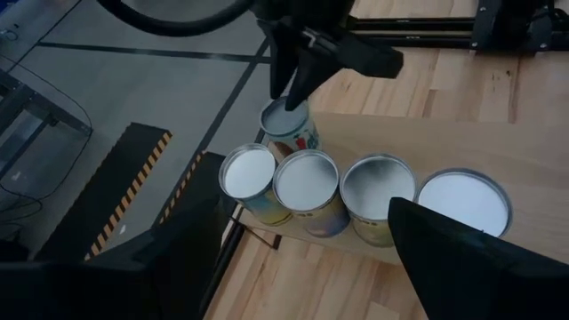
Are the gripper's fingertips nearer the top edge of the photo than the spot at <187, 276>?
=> Yep.
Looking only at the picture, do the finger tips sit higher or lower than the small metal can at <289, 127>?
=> Lower.
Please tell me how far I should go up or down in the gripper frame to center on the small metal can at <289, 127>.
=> Down: 0.024 meters.
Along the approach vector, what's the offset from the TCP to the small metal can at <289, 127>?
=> 0.250 meters.
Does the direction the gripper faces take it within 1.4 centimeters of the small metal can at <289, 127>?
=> Nope.
